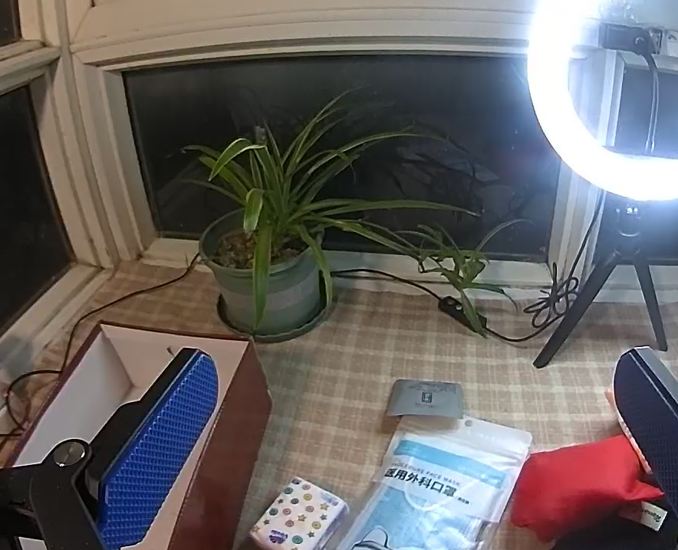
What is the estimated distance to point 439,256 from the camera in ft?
1.817

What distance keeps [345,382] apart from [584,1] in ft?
1.455

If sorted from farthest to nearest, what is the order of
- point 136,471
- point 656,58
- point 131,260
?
1. point 131,260
2. point 656,58
3. point 136,471

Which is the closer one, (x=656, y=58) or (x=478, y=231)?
(x=656, y=58)

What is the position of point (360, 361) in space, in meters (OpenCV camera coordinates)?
(0.023, 0.101, 0.545)

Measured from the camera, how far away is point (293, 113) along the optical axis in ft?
1.943

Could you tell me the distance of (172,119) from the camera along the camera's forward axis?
64.5 cm

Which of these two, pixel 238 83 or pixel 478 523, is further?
pixel 238 83

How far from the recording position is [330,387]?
1.694ft

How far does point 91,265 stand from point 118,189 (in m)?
0.140

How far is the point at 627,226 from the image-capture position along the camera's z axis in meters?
0.415

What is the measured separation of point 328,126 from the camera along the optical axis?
1.901ft

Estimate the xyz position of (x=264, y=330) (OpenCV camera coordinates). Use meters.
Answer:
(-0.093, 0.069, 0.577)

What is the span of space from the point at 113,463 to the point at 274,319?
1.621 feet

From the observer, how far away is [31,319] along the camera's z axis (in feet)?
1.979

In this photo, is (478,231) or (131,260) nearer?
(478,231)

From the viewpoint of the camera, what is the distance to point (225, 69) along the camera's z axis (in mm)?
578

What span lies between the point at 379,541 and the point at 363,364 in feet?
0.762

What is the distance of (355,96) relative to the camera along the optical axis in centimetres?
55.6

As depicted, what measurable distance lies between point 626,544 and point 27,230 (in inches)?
32.08

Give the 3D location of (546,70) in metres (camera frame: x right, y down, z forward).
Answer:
(0.165, -0.165, 0.328)

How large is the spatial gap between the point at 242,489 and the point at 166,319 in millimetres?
305

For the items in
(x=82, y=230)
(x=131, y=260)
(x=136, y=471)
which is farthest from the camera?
(x=131, y=260)
